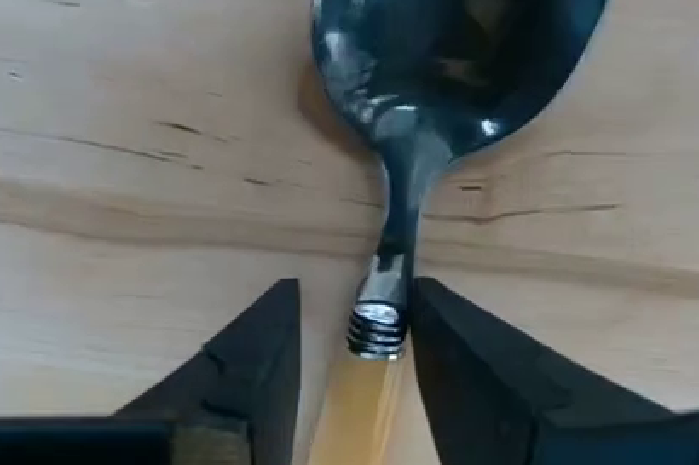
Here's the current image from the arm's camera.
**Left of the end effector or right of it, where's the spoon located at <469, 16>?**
Right

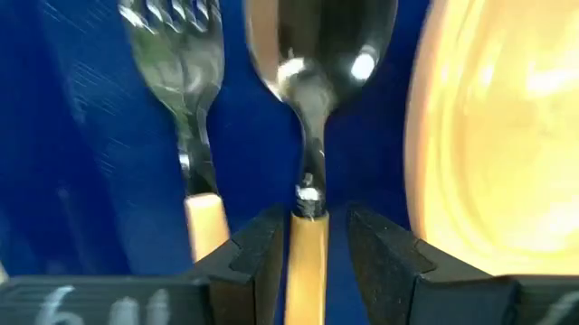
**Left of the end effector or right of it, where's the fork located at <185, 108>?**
Left

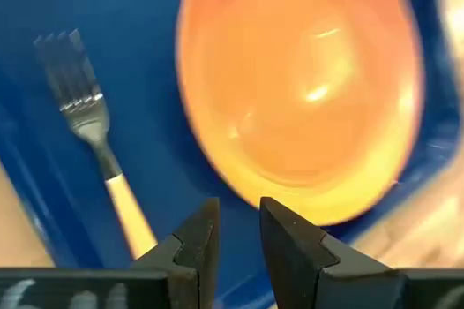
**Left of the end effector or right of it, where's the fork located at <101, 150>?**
Left

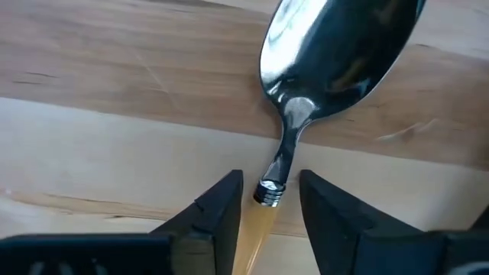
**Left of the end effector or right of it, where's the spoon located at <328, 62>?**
Right

